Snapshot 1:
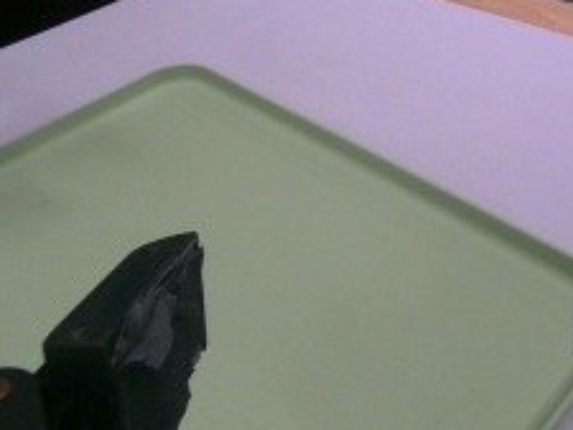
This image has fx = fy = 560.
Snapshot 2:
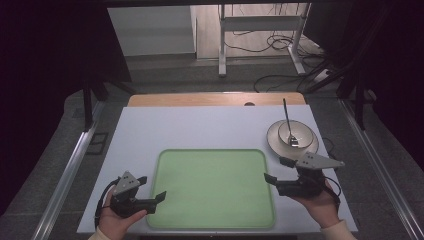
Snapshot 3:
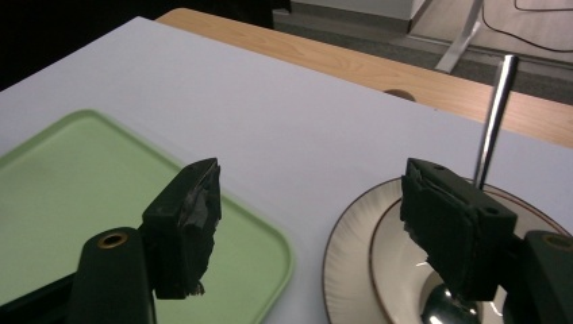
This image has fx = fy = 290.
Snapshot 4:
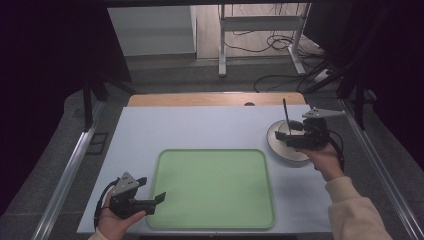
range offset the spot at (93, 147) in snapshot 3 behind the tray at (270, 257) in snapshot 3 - 0.113 m
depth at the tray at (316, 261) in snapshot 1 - 0.300 m
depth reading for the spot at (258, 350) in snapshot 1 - 0.266 m
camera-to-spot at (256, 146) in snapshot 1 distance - 0.384 m
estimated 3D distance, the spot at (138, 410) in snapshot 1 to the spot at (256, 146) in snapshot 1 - 0.319 m
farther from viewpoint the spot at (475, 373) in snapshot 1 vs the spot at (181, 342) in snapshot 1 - the spot at (475, 373) in snapshot 1
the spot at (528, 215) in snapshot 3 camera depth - 0.176 m
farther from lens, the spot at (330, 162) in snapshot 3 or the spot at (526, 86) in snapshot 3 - the spot at (526, 86) in snapshot 3
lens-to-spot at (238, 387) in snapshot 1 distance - 0.254 m
